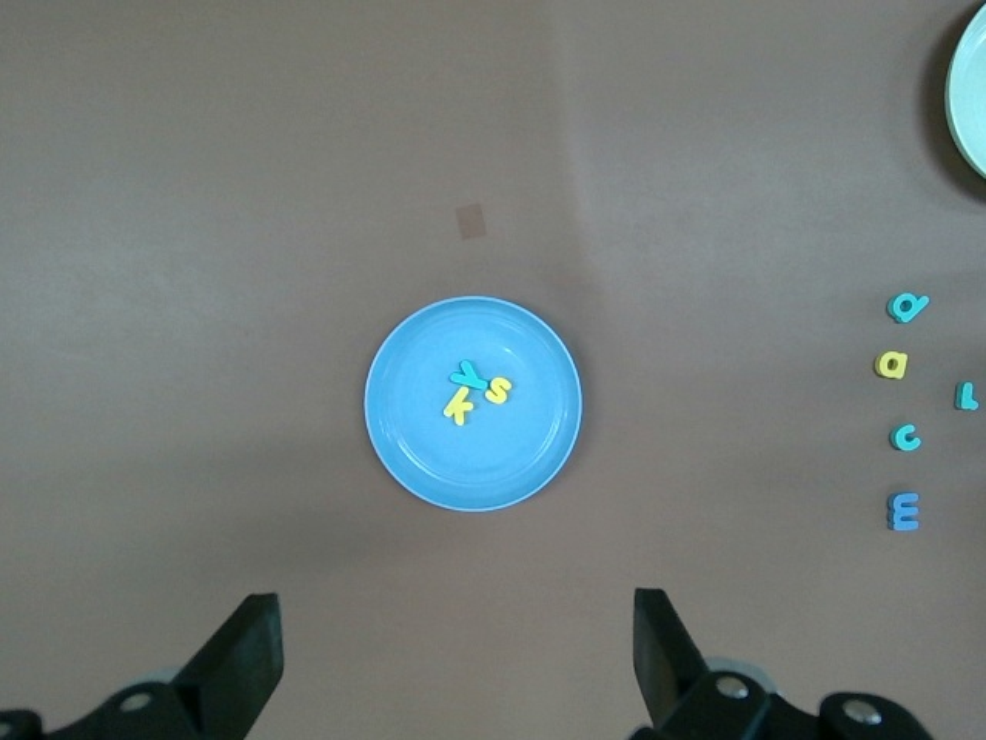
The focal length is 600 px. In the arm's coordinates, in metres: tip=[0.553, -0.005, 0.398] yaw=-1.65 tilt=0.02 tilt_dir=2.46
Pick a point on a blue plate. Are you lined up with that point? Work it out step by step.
Blue plate: at (487, 455)
Going straight down, the gripper lands at: (492, 398)
Error right in the image ≈ -0.006 m
Error up in the image ≈ -0.055 m
Image right, in the arm's axes = (cos(yaw), sin(yaw)) = (cos(-1.65), sin(-1.65)) = (-0.079, -0.997)
Image up, in the arm's axes = (-sin(yaw), cos(yaw)) = (0.997, -0.079)
Move = error right × image right + error up × image up = -0.006 × (-0.079, -0.997) + (-0.055) × (0.997, -0.079) = (-0.054, 0.010) m
Target = tip + move = (0.553, -0.005) + (-0.054, 0.010) = (0.499, 0.005) m
Distance to move = √((-0.054)² + 0.010²) = 0.055 m
Lined up (within 0.02 m)? 0.055 ≥ 0.02, so no
